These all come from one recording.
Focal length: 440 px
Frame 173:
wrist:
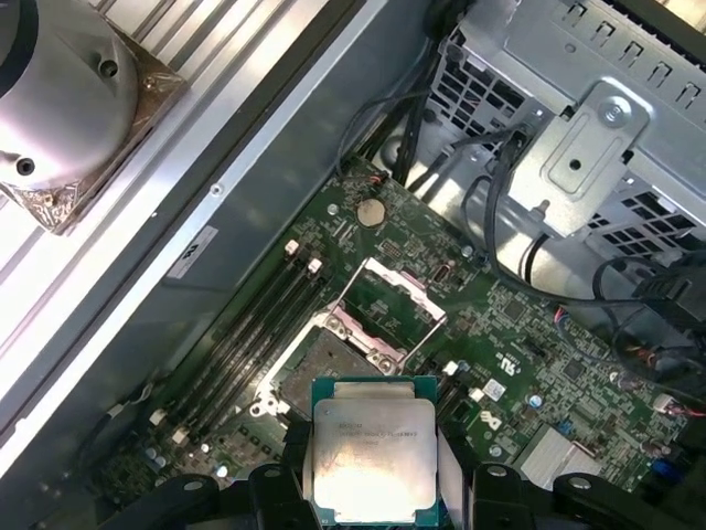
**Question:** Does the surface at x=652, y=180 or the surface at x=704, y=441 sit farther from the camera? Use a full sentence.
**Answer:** Given the surface at x=652, y=180 and the surface at x=704, y=441, the farther one from the lens is the surface at x=704, y=441.

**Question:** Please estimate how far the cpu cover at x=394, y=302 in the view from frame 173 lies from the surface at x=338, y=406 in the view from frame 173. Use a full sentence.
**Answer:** From the cpu cover at x=394, y=302 in the view from frame 173 to the surface at x=338, y=406 in the view from frame 173 it is 6.4 inches.

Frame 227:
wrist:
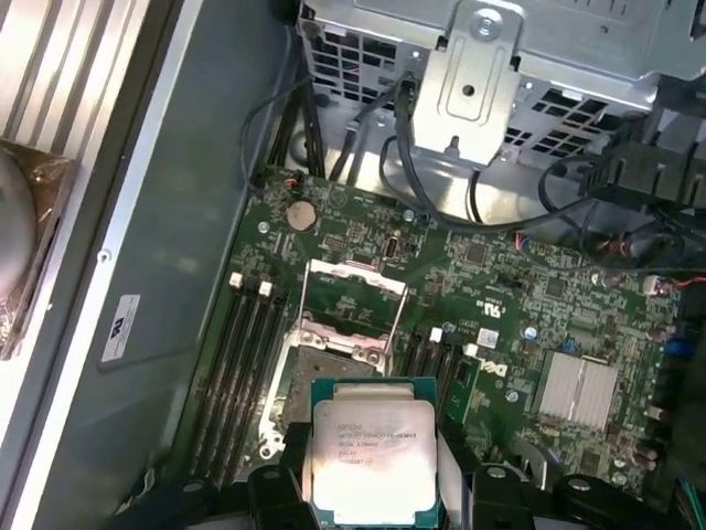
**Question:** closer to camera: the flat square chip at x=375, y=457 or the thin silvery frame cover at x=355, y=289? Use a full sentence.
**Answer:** Checking the flat square chip at x=375, y=457 against the thin silvery frame cover at x=355, y=289, the one with less depth is the flat square chip.

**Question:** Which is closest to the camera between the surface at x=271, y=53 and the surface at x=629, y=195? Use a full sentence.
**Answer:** In the comparison between the surface at x=271, y=53 and the surface at x=629, y=195, the closer to the camera is the surface at x=629, y=195.

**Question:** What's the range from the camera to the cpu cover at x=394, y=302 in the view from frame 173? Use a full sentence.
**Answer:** The cpu cover at x=394, y=302 in the view from frame 173 appears at a camera distance of 12.3 inches.

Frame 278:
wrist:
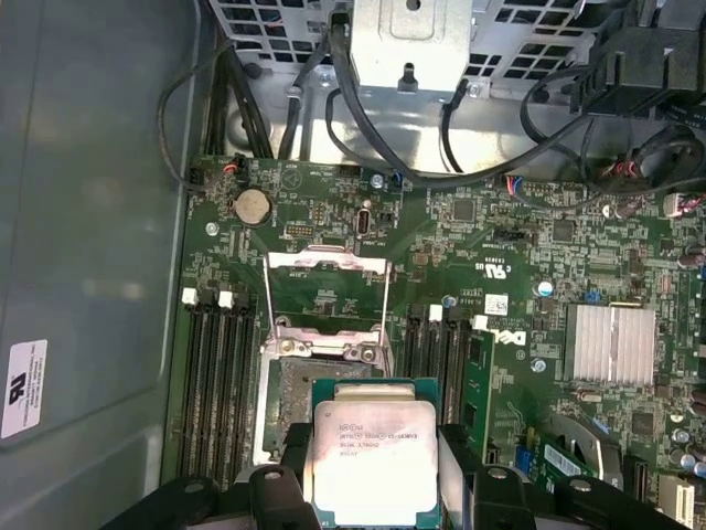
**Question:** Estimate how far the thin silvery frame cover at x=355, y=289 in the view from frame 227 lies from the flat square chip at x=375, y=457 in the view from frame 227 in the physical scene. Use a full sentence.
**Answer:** A string stretched from the flat square chip at x=375, y=457 in the view from frame 227 to the thin silvery frame cover at x=355, y=289 in the view from frame 227 would measure 6.2 inches.

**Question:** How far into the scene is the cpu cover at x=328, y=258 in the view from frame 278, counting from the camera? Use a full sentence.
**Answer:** The z-distance from the camera to the cpu cover at x=328, y=258 in the view from frame 278 is 9.9 inches.

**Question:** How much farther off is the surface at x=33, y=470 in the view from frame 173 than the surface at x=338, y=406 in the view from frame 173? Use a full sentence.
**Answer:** The distance from the camera to the surface at x=33, y=470 in the view from frame 173 minus the distance to the surface at x=338, y=406 in the view from frame 173 comes out to 2.5 inches.

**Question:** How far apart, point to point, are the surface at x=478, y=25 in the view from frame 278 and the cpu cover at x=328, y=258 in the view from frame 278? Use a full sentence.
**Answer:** A straight line from the surface at x=478, y=25 in the view from frame 278 to the cpu cover at x=328, y=258 in the view from frame 278 would be 5.6 inches long.

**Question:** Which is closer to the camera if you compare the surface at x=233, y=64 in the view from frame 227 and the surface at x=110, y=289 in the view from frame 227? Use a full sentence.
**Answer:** In the depth comparison of the surface at x=233, y=64 in the view from frame 227 and the surface at x=110, y=289 in the view from frame 227, the closer one is the surface at x=110, y=289 in the view from frame 227.

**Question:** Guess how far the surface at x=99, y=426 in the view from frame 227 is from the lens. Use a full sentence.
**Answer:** The range from the camera to the surface at x=99, y=426 in the view from frame 227 is 7.8 inches.

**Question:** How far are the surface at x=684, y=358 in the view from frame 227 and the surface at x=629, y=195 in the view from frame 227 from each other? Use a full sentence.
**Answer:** Measured in 3D, the distance from the surface at x=684, y=358 in the view from frame 227 to the surface at x=629, y=195 in the view from frame 227 is 5.2 inches.

